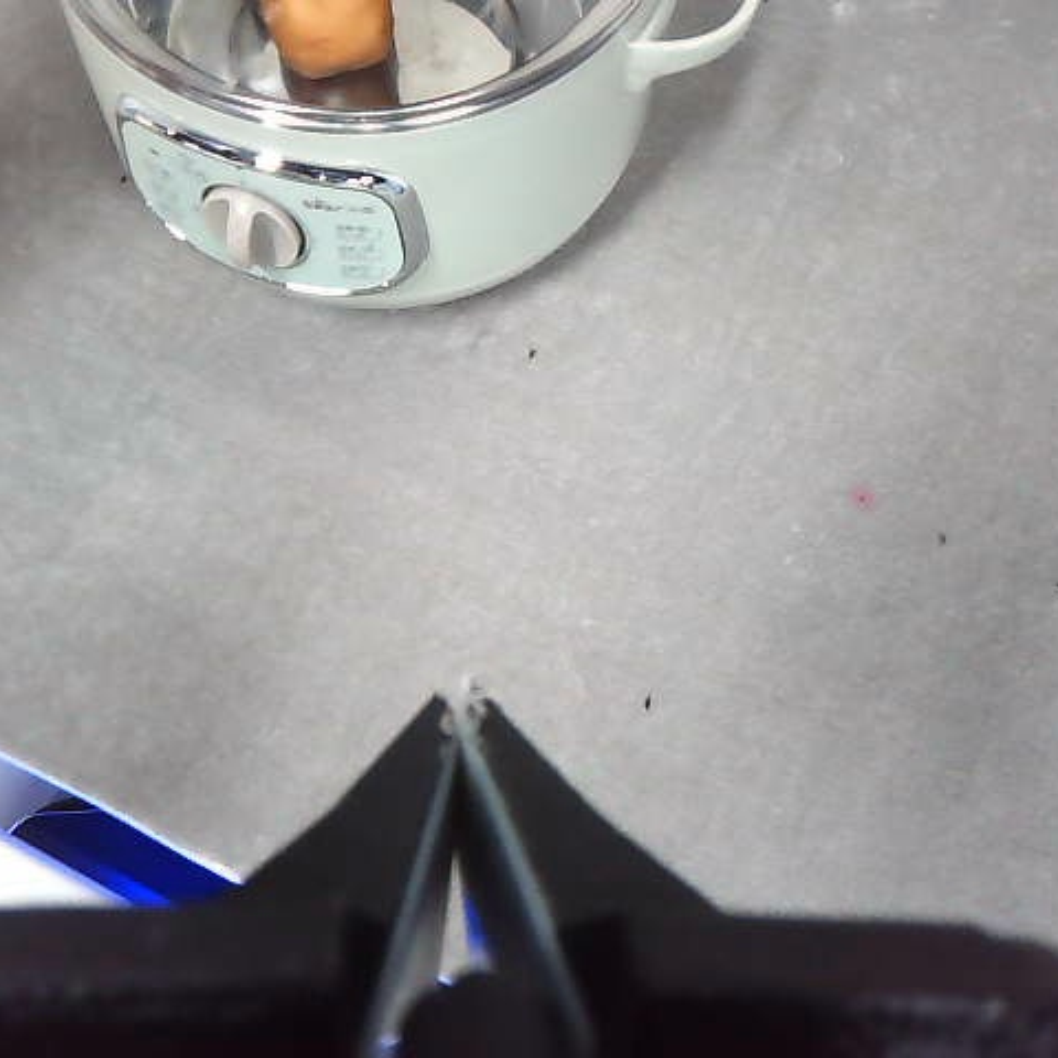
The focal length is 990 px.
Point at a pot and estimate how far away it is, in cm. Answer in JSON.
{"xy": [474, 221], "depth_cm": 38.4}
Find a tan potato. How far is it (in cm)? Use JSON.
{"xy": [331, 34], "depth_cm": 40.3}
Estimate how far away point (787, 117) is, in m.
0.496
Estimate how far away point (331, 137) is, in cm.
33.6
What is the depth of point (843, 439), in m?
0.446
